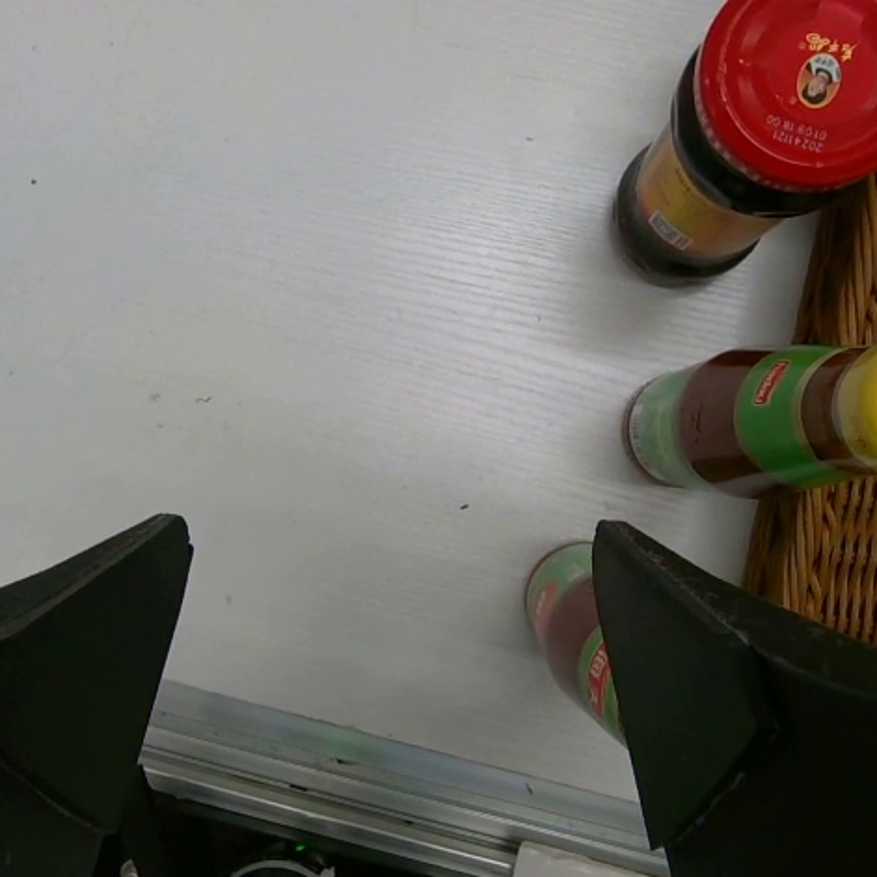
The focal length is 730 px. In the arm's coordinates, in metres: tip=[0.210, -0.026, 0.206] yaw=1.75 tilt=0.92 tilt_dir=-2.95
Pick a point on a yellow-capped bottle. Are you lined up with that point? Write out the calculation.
Yellow-capped bottle: pixel (747, 423)
Spot straight below the gripper: (413, 504)
Offset right in the image ≈ 0.099 m
Offset up in the image ≈ 0.028 m
Image right, in the arm's axes = (cos(yaw), sin(yaw)) = (cos(1.75), sin(1.75)) = (-0.178, 0.984)
Image up, in the arm's axes = (-sin(yaw), cos(yaw)) = (-0.984, -0.178)
Move = offset right × image right + offset up × image up = 0.099 × (-0.178, 0.984) + 0.028 × (-0.984, -0.178) = (-0.045, 0.092) m
Goal = tip + move = (0.210, -0.026) + (-0.045, 0.092) = (0.165, 0.066) m
Length of the move = √((-0.045)² + 0.092²) = 0.102 m
Lined up (within 0.02 m)? 0.102 ≥ 0.02, so no
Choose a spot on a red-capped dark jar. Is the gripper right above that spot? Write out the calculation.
Red-capped dark jar: pixel (805, 94)
Spot straight below the gripper: (413, 504)
Offset right in the image ≈ 0.115 m
Offset up in the image ≈ 0.121 m
Image right, in the arm's axes = (cos(yaw), sin(yaw)) = (cos(1.75), sin(1.75)) = (-0.178, 0.984)
Image up, in the arm's axes = (-sin(yaw), cos(yaw)) = (-0.984, -0.178)
Move = offset right × image right + offset up × image up = 0.115 × (-0.178, 0.984) + 0.121 × (-0.984, -0.178) = (-0.140, 0.092) m
Goal = tip + move = (0.210, -0.026) + (-0.140, 0.092) = (0.070, 0.066) m
Length of the move = √((-0.140)² + 0.092²) = 0.168 m
Lined up (within 0.02 m)? 0.168 ≥ 0.02, so no
